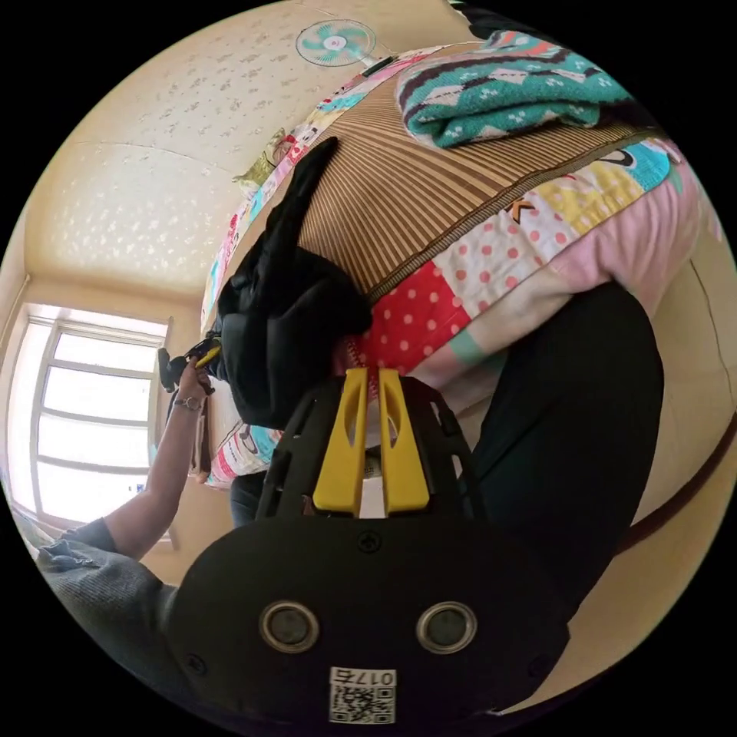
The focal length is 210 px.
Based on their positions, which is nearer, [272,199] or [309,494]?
[309,494]

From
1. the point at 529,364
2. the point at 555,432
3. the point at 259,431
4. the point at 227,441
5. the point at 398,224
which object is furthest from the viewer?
the point at 227,441

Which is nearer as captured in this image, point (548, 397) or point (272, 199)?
point (548, 397)

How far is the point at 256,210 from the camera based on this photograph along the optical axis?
0.858 m

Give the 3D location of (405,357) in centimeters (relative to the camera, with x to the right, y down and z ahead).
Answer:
(4.0, -1.7, 21.0)

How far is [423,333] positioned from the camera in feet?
0.649

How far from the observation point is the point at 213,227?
4.341 ft

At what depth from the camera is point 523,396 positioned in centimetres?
15.3

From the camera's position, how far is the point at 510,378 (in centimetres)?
18.6

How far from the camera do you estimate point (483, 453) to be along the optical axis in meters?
0.185

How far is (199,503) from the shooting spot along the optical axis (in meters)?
1.217

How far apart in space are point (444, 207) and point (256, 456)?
56.0 centimetres

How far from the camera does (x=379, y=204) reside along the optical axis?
0.249 meters

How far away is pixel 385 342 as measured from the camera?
0.729 feet

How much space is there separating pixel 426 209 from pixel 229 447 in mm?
719

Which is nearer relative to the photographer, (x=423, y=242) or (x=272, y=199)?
(x=423, y=242)

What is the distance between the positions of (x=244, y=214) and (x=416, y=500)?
5.712ft

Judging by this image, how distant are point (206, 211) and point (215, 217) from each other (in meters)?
0.098

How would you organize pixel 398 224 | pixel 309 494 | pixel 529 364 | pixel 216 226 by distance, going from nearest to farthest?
pixel 309 494 → pixel 529 364 → pixel 398 224 → pixel 216 226

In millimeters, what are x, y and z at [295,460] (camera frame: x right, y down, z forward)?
(-25, 30, 71)

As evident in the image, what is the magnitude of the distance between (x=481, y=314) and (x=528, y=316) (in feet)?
0.140

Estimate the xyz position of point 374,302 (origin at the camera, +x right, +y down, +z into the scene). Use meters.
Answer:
(0.010, -0.080, 0.230)

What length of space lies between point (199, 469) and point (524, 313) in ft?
3.993
